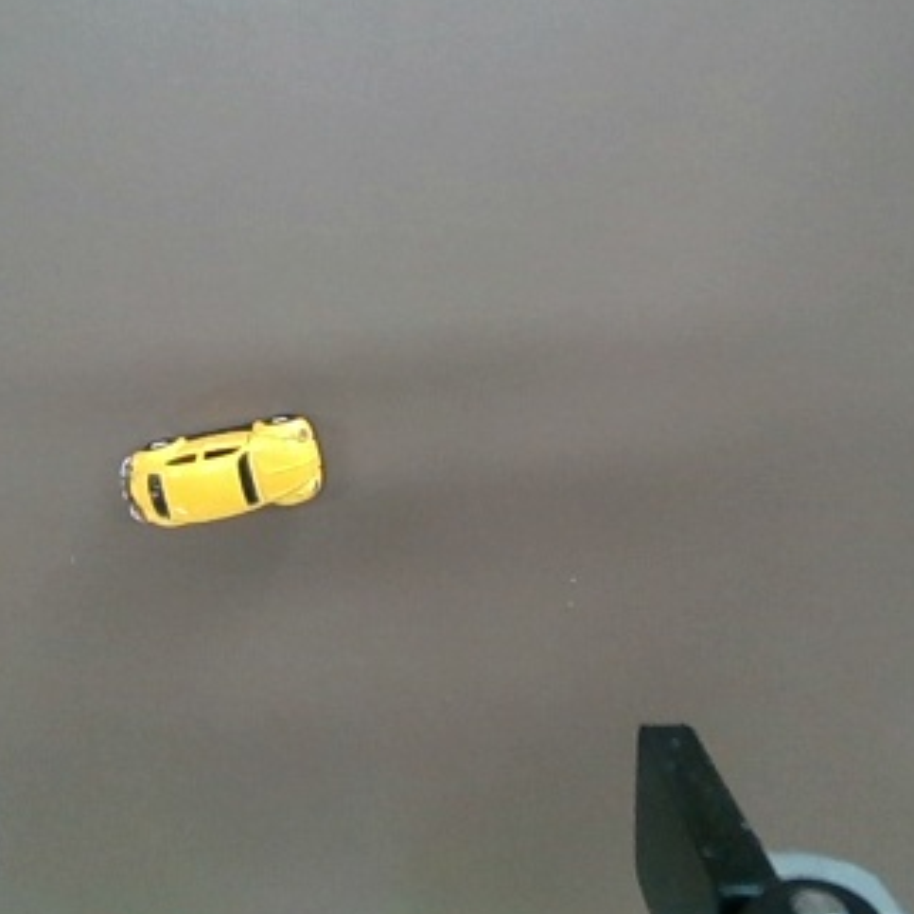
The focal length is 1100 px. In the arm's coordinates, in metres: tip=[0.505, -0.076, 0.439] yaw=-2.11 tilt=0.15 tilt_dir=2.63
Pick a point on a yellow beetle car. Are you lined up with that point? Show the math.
Yellow beetle car: pixel (211, 475)
Going straight down, the gripper lands at: (362, 247)
Gap right in the image ≈ -0.084 m
Gap up in the image ≈ -0.117 m
Image right, in the arm's axes = (cos(yaw), sin(yaw)) = (cos(-2.11), sin(-2.11)) = (-0.513, -0.858)
Image up, in the arm's axes = (-sin(yaw), cos(yaw)) = (0.858, -0.513)
Move = gap right · image right + gap up · image up = -0.084 · (-0.513, -0.858) + (-0.117) · (0.858, -0.513) = (-0.057, 0.132) m
New position = tip + move = (0.505, -0.076) + (-0.057, 0.132) = (0.448, 0.056) m
Distance to move = √((-0.057)² + 0.132²) = 0.144 m
Lined up (within 0.02 m)? 0.144 ≥ 0.02, so no
